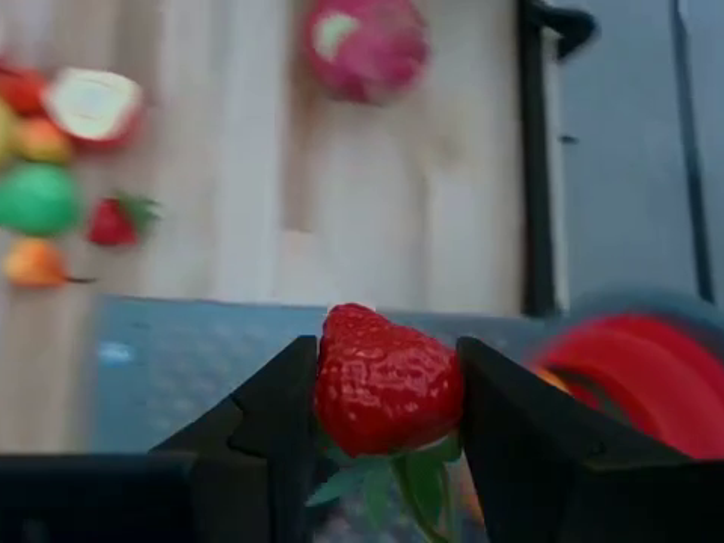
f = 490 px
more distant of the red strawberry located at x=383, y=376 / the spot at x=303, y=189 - the spot at x=303, y=189
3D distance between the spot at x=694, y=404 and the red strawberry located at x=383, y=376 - 8.9 in
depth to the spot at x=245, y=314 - 8.8 in
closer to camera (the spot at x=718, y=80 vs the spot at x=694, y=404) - the spot at x=694, y=404
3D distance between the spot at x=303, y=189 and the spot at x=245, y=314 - 7.3 in
